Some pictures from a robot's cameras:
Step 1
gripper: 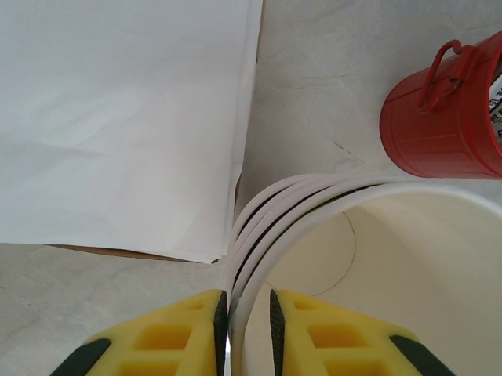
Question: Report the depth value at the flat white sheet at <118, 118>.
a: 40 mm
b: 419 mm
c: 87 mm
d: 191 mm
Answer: d

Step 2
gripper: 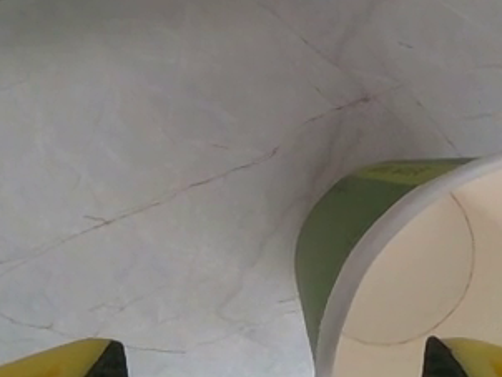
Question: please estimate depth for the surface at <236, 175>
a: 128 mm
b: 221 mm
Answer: b

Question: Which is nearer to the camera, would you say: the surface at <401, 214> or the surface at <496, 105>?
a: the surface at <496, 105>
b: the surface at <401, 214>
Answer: b

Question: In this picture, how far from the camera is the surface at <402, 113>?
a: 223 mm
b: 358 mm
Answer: a

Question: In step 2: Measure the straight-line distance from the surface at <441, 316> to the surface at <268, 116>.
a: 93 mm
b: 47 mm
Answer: a

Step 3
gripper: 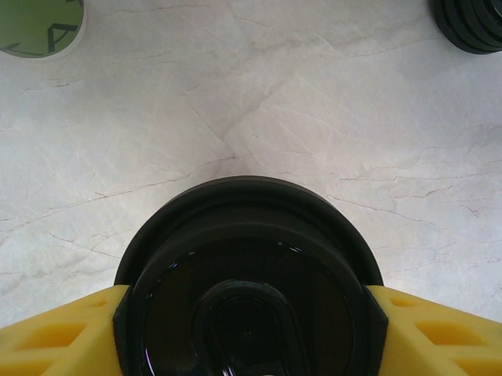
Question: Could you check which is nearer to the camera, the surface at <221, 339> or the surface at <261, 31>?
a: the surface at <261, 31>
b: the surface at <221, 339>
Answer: b

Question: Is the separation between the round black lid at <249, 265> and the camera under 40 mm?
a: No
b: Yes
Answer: a

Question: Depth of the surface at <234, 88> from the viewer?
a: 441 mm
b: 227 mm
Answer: b

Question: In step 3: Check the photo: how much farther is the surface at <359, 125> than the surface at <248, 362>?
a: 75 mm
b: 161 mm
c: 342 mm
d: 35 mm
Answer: b

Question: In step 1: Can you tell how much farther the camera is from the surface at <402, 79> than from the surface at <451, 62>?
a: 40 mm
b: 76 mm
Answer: b

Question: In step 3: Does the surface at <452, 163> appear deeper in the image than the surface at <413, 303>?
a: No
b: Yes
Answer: b

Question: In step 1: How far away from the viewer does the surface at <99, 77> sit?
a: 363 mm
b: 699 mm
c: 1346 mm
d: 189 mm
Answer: d

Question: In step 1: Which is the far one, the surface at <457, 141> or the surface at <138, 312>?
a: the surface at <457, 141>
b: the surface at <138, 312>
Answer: b

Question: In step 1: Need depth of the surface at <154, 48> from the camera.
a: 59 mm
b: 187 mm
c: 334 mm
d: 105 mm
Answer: b

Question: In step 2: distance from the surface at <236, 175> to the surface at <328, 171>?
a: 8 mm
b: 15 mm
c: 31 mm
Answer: c

